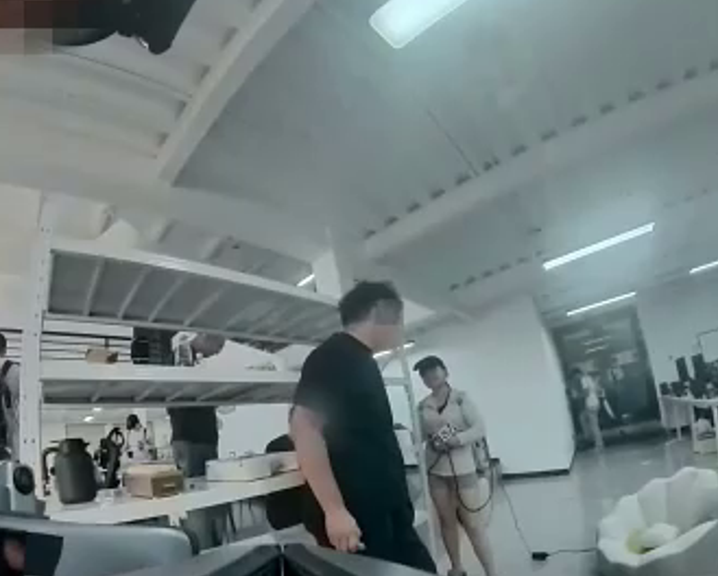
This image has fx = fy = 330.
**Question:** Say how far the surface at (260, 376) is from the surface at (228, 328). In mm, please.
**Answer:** 706 mm

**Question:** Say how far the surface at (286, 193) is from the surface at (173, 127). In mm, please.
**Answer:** 1010 mm

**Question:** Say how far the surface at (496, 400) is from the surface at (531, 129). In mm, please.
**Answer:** 4398 mm

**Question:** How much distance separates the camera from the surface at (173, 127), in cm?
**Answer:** 176.7 cm

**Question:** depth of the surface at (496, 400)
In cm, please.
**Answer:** 541.7 cm

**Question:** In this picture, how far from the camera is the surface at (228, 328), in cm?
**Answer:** 188.4 cm

